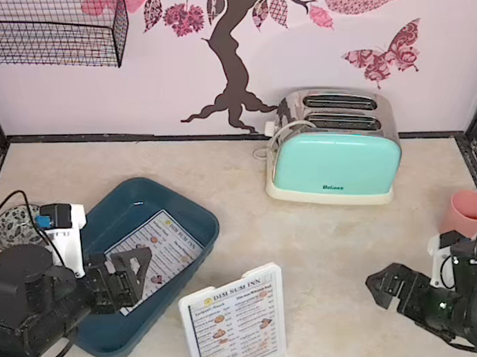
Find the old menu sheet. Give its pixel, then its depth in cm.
(235, 328), 80.3 cm
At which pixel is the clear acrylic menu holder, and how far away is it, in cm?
(239, 327), 80.3 cm
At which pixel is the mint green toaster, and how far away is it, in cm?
(331, 145), 99.4 cm
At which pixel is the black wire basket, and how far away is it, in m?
(72, 10), 0.964 m
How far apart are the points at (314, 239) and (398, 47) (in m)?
0.473
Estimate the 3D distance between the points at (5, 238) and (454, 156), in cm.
104.6
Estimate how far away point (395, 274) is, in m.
0.712
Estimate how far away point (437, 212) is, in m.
1.113
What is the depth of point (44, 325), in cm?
54.0
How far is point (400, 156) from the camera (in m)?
1.010
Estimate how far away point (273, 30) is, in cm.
106.6
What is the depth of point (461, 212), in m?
0.965
